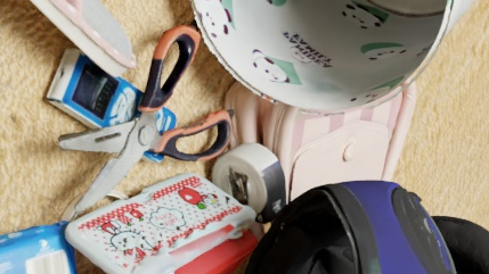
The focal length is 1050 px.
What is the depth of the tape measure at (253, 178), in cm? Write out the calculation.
Edges: (223, 153), (285, 205)
Physical size ≈ 7.3 cm
Apparent size = √((285 − 223)² + (205 − 153)²) = 81 px
Distance = focal length × physical size / apparent size = 1050 × 7.3 / 81 = 94.6 cm
